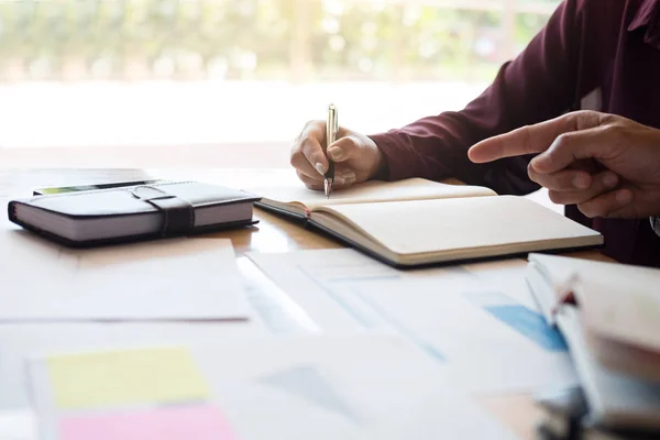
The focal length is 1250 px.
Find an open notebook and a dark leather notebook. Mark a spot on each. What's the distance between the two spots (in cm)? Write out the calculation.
Open notebook: pixel (429, 221), depth ≈ 110.7 cm
Dark leather notebook: pixel (133, 212), depth ≈ 106.3 cm
Offset across the image ≈ 25.6 cm
Depth offset = 110.7 − 106.3 = 4.4 cm
Total distance = √(offset across the image² + depth offset²) = √(25.6² + 4.4²) = 26.0 cm
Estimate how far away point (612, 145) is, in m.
1.092
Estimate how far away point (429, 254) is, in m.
1.028
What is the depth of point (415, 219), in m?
1.108
